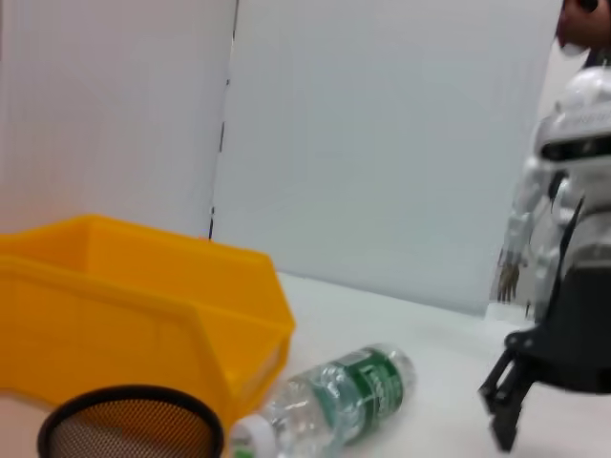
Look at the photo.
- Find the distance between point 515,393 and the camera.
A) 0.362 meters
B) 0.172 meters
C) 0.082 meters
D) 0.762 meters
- A
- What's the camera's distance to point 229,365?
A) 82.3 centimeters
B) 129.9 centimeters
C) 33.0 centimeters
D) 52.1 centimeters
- D
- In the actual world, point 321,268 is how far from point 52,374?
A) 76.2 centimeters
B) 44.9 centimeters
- B
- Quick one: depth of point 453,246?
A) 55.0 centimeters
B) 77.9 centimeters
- B
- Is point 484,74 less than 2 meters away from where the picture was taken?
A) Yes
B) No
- A
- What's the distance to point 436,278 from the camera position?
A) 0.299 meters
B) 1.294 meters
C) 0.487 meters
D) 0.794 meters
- D
